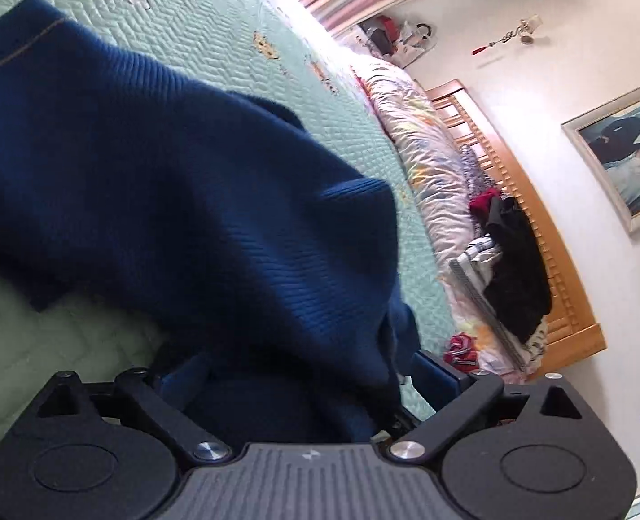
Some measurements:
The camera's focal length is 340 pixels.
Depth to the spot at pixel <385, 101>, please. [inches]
50.9
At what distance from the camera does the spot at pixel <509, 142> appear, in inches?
62.8
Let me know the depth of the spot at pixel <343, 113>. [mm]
744
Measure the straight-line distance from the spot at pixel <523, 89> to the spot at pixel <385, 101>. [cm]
111.5
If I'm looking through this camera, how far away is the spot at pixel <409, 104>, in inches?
52.2
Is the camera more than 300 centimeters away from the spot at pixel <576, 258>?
No
